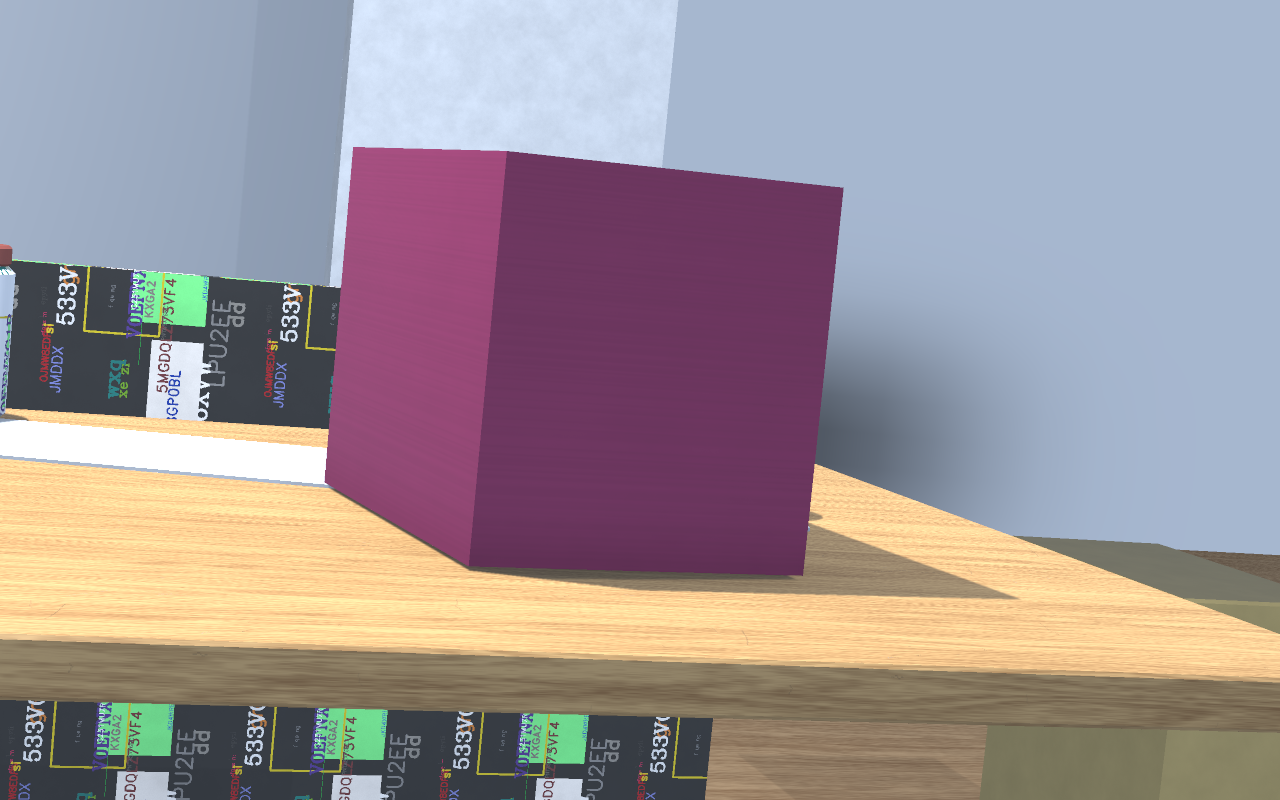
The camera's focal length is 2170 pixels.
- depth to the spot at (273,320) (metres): 1.93
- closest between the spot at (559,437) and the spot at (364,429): spot at (559,437)
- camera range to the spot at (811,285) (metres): 1.21
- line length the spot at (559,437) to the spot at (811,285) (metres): 0.17
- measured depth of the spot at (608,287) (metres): 1.16
